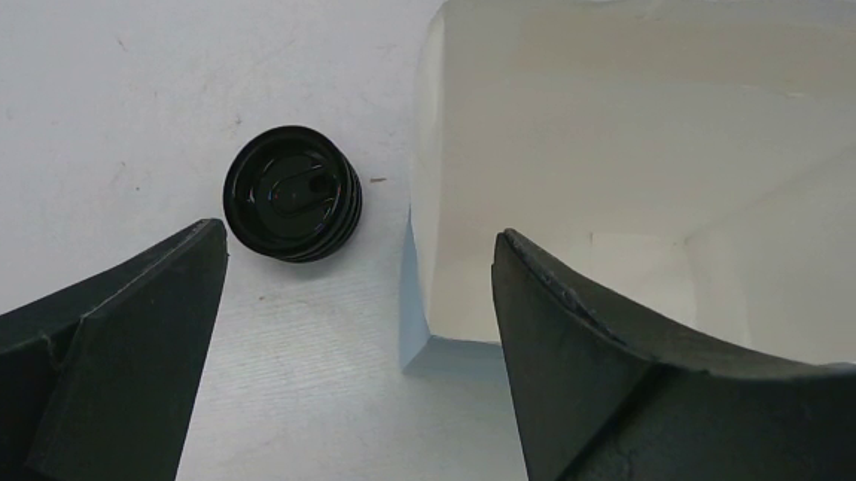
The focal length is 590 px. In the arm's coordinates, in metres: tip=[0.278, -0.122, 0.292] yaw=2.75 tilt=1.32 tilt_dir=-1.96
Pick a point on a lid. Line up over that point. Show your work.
Lid: pixel (292, 186)
Where the gripper would land: (370, 366)
Gap right in the picture ≈ -0.055 m
Gap up in the picture ≈ 0.112 m
Picture right, in the arm's axes = (cos(yaw), sin(yaw)) = (cos(2.75), sin(2.75)) = (-0.924, 0.382)
Picture up, in the arm's axes = (-sin(yaw), cos(yaw)) = (-0.382, -0.924)
Move = gap right × picture right + gap up × picture up = -0.055 × (-0.924, 0.382) + 0.112 × (-0.382, -0.924) = (0.008, -0.124) m
New position = tip + move = (0.278, -0.122) + (0.008, -0.124) = (0.286, -0.246) m
Length of the move = √(0.008² + (-0.124)²) = 0.124 m
Lined up before moving (within 0.02 m)? 0.124 ≥ 0.02, so no
